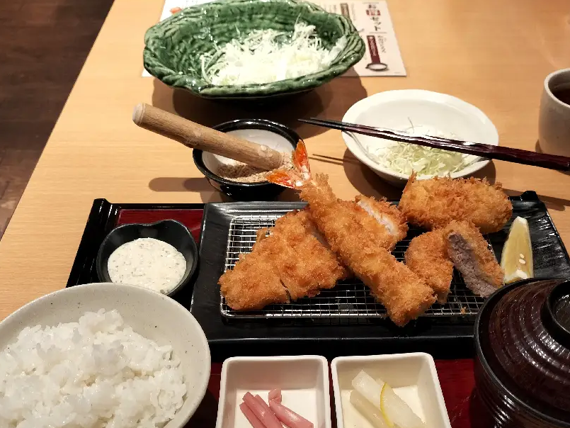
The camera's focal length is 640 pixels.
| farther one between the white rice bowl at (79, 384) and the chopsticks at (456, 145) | chopsticks |
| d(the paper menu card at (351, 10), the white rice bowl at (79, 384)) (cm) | 56.2 |
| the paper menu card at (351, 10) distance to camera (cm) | 74.6 |
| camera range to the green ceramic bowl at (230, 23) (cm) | 65.3 |
